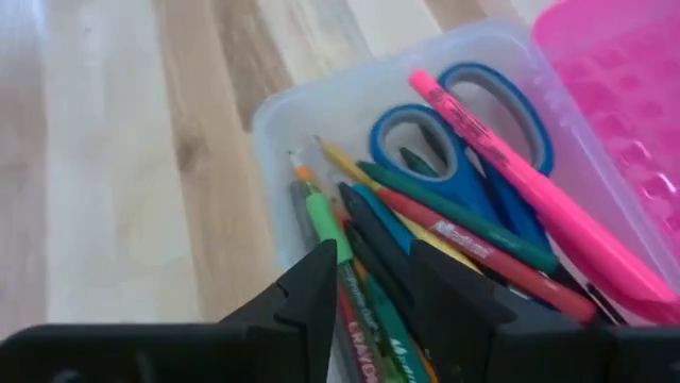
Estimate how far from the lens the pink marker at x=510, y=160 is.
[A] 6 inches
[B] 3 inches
A
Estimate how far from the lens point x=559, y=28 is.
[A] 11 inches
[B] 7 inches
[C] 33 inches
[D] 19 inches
B
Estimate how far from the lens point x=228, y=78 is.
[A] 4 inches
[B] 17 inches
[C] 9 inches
C
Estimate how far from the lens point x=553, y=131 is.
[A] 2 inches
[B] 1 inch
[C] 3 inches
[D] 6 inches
D
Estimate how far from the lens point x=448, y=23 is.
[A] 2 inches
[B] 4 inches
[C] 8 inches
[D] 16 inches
C
